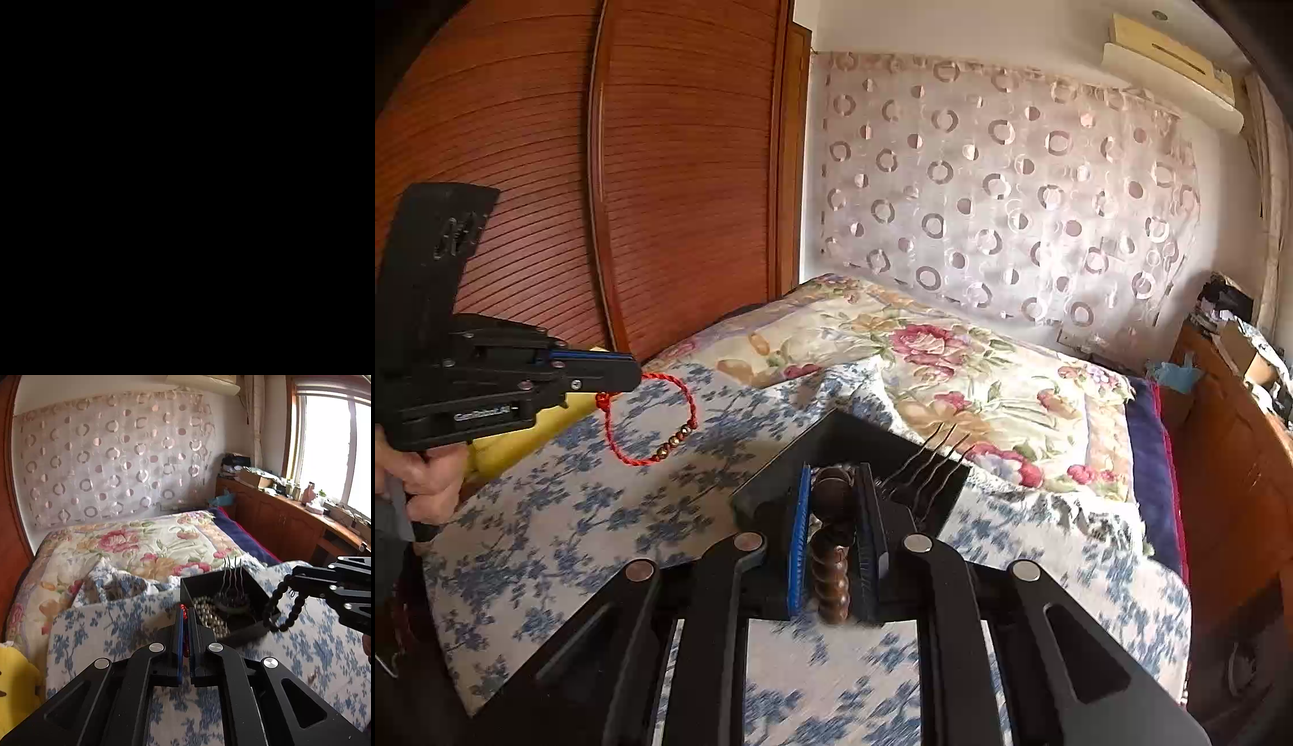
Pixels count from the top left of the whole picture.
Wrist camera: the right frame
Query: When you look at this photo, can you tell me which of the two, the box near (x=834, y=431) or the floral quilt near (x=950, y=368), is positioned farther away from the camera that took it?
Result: The floral quilt
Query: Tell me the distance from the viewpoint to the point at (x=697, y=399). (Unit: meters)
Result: Approximately 0.396 meters
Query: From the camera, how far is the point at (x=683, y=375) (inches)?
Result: Approximately 17.1 inches
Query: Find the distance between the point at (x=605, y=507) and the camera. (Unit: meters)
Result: Approximately 0.257 meters
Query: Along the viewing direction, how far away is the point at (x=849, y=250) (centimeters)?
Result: Approximately 212.9 centimeters
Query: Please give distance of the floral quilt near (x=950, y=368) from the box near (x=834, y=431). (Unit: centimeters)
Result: Approximately 79.7 centimeters
